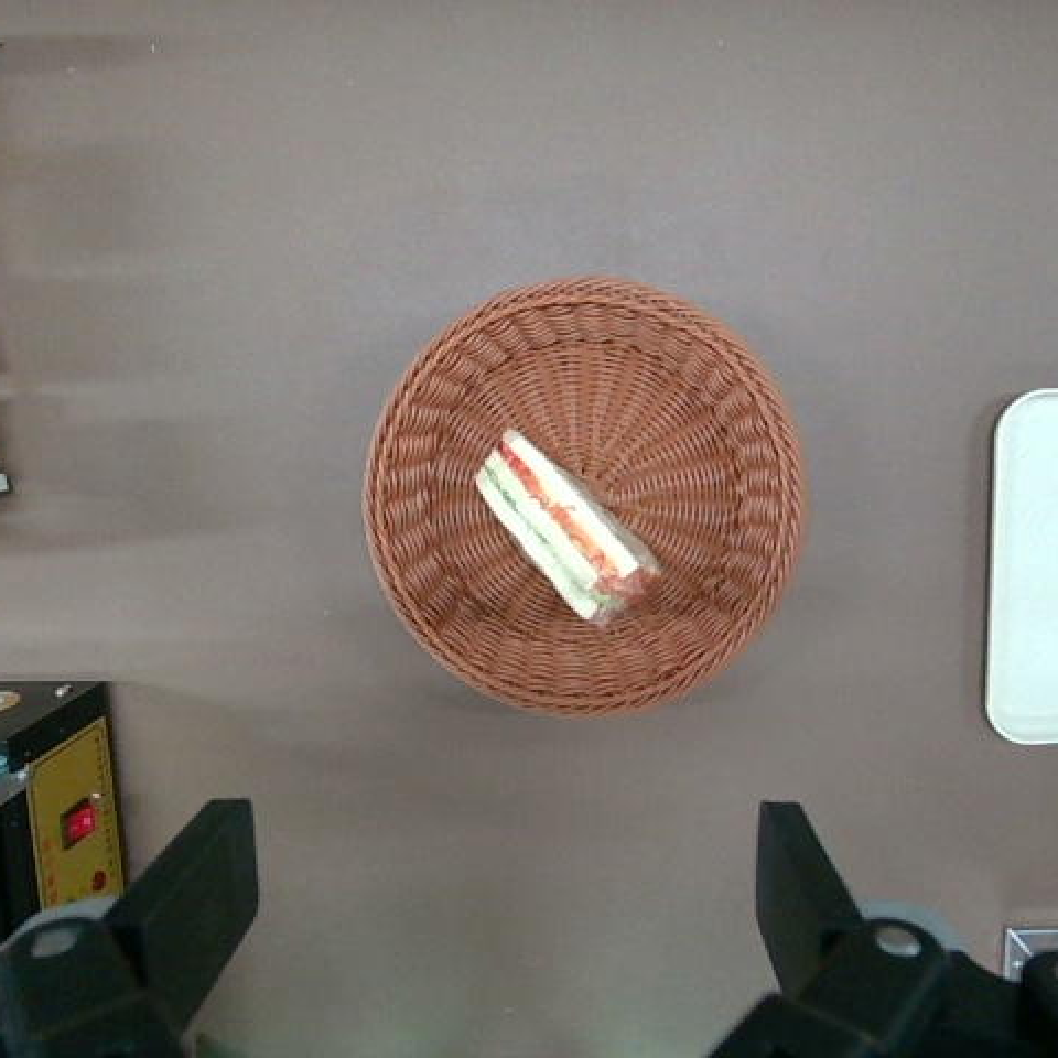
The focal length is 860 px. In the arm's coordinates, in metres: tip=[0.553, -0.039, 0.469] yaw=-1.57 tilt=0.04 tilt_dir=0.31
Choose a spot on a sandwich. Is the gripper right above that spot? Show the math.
Sandwich: pixel (565, 525)
Spot straight below the gripper: (561, 552)
Error right in the picture ~ 0.002 m
Error up in the picture ~ 0.015 m
Picture right, in the arm's axes = (cos(yaw), sin(yaw)) = (cos(-1.57), sin(-1.57)) = (0.001, -1.000)
Picture up, in the arm's axes = (-sin(yaw), cos(yaw)) = (1.000, 0.001)
Move = error right * picture right + error up * picture up = 0.002 * (0.001, -1.000) + 0.015 * (1.000, 0.001) = (0.015, -0.002) m
Target = tip + move = (0.553, -0.039) + (0.015, -0.002) = (0.568, -0.041) m
Distance to move = sqrt(0.015**2 + (-0.002)**2) = 0.015 m
Lined up (within 0.02 m)? 0.015 < 0.02, so yes
